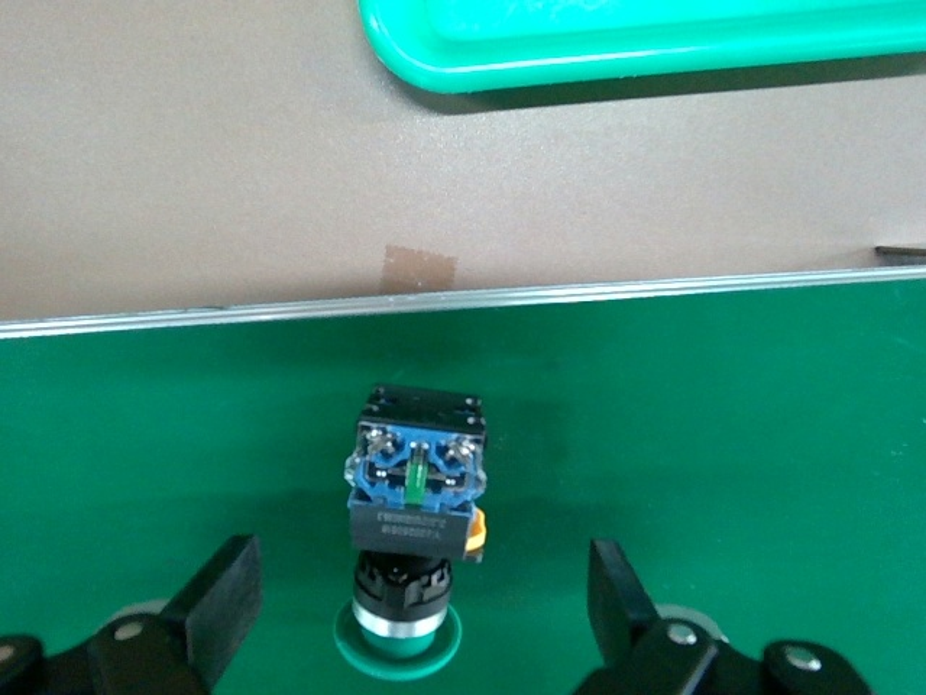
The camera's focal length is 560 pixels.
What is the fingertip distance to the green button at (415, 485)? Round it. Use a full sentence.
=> Measured from the fingertips, the green button at (415, 485) is 2 inches away.
